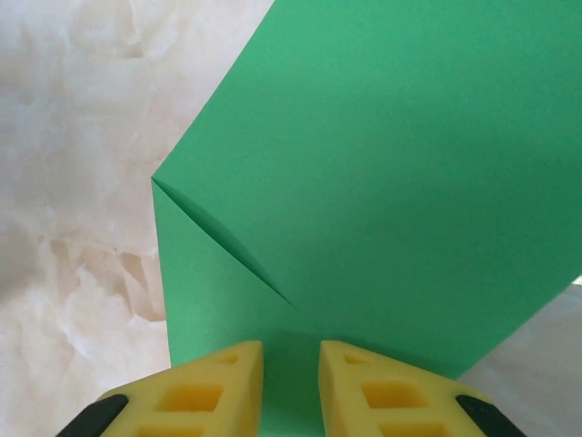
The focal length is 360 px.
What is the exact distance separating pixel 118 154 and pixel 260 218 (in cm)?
5.9

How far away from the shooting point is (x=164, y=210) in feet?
0.360

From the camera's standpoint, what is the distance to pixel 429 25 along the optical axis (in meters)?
0.081

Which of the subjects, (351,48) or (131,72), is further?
(131,72)

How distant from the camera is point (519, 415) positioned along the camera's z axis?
3.11 inches

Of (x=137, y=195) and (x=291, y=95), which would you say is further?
(x=137, y=195)

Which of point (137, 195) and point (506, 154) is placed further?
point (137, 195)

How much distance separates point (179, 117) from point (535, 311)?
106 millimetres

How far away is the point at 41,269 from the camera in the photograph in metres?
0.137

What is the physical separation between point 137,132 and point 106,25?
3.9 cm

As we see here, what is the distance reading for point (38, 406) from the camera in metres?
0.140

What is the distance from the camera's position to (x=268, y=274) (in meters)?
0.096

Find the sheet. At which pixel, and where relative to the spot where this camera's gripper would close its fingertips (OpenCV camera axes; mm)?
(382, 165), offset (21, -49, -8)

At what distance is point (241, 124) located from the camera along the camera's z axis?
10.0 centimetres

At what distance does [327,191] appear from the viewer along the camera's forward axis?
3.53 inches

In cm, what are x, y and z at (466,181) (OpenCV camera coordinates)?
(3.9, -0.9, 7.9)

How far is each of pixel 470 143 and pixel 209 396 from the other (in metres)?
0.077

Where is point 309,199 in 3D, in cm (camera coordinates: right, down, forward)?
(0.5, -0.6, 9.1)
